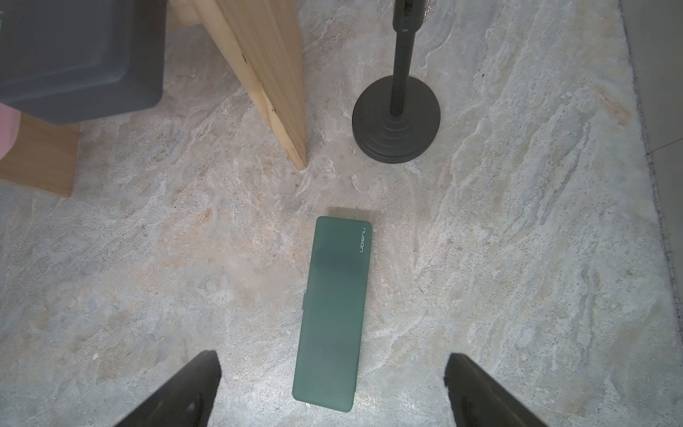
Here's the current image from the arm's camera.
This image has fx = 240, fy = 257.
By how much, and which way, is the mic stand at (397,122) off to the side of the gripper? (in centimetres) right by 8.2 cm
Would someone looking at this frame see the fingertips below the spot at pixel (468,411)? no
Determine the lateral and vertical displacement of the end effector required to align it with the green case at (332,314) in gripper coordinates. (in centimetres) left by 0.1 cm; down by 12.5 cm
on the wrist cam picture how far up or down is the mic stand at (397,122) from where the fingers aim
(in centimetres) up by 6.2 cm
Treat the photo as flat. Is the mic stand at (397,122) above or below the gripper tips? above
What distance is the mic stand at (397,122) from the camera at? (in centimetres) approximately 30.5 cm
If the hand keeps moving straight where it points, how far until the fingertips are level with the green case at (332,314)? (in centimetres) approximately 14.7 cm
